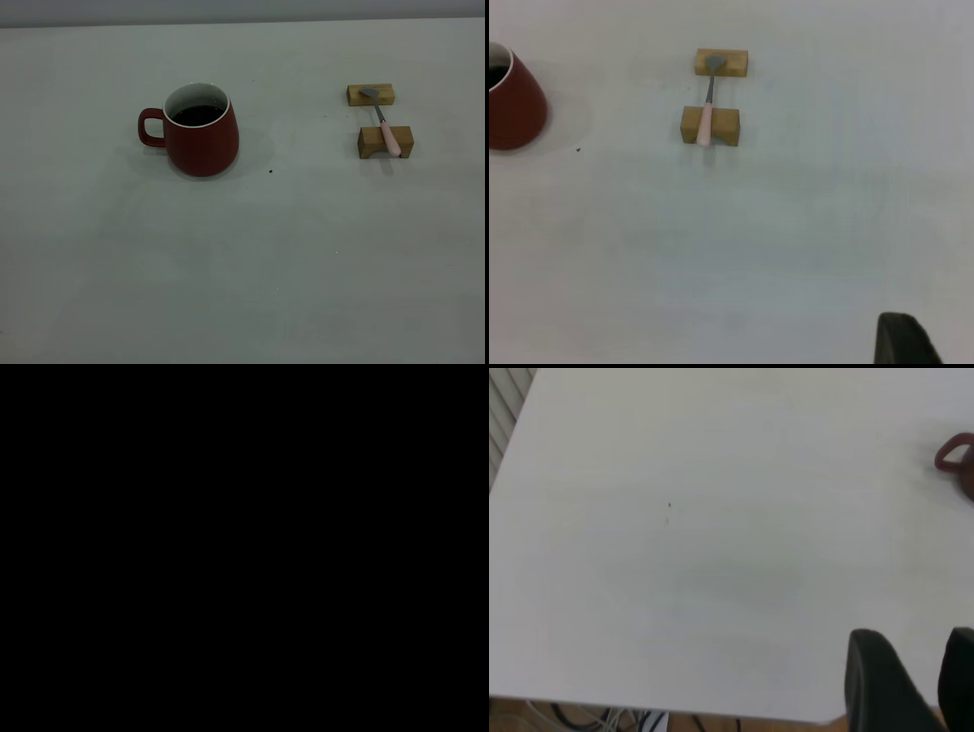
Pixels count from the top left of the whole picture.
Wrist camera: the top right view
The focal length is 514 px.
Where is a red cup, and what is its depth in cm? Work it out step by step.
Pixel: (506, 106)
Opposite edges: (511, 50), (511, 150)
Size in the image = 150 - 50 = 100 px
Actual size ≈ 10.6 cm
Depth = focal length × actual size / size in the image = 514 × 10.6 / 100 = 54.5 cm
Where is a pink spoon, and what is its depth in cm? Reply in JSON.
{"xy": [704, 119], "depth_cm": 54.1}
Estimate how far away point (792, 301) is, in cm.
47.8
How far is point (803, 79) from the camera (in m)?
0.610
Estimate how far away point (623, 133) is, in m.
0.575
